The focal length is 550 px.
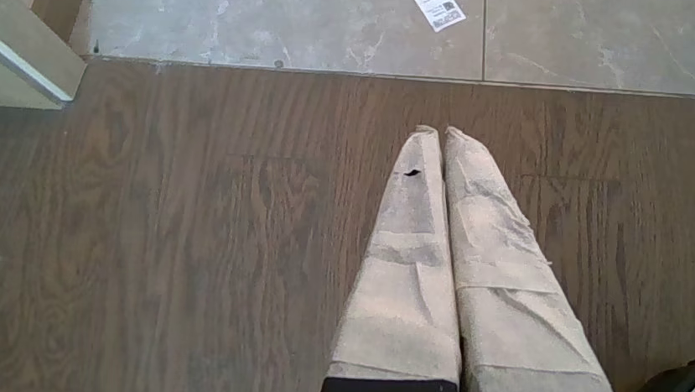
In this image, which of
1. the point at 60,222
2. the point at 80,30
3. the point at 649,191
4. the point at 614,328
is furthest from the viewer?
the point at 80,30

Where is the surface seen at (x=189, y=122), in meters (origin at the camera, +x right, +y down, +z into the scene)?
(-0.214, -0.101, 0.760)

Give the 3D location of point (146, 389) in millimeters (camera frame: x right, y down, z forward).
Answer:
(-233, 225, 662)

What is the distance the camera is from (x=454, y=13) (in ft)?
2.563

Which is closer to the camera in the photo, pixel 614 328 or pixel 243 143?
pixel 614 328

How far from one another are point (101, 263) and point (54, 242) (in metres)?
0.073

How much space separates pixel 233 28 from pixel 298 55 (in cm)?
10.7

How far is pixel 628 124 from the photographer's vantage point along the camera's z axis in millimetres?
708

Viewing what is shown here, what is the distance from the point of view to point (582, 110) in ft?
2.360

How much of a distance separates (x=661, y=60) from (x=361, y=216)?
47.8 centimetres

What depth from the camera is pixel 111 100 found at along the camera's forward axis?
779 millimetres

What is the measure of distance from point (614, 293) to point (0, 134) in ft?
2.744

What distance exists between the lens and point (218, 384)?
0.655 m

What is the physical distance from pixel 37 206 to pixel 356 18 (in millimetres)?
501

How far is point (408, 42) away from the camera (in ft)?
2.537

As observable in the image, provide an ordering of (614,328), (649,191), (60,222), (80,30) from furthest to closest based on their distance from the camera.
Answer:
(80,30)
(60,222)
(649,191)
(614,328)

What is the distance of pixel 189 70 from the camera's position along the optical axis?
784mm

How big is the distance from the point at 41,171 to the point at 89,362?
10.35 inches

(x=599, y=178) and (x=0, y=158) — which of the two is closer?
(x=599, y=178)

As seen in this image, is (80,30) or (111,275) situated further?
(80,30)

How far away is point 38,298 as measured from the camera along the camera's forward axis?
2.319ft

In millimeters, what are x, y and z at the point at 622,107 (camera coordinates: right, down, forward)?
(377, -121, 716)

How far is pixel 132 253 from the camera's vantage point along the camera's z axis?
711 millimetres
